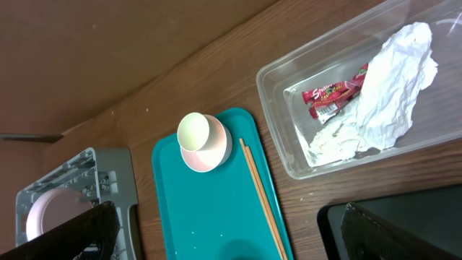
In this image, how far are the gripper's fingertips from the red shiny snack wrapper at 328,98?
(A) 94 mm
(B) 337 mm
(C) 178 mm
(B)

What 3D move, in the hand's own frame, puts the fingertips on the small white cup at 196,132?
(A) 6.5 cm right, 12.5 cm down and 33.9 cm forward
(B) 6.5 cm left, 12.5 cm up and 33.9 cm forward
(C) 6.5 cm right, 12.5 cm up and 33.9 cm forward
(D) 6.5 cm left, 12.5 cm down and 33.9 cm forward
(D)

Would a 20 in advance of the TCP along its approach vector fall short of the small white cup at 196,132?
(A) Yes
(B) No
(B)

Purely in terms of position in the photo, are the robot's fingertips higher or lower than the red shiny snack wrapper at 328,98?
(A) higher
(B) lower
(B)

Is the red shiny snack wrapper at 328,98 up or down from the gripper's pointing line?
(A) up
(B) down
(B)

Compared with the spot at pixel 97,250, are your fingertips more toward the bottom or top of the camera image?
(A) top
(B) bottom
(A)

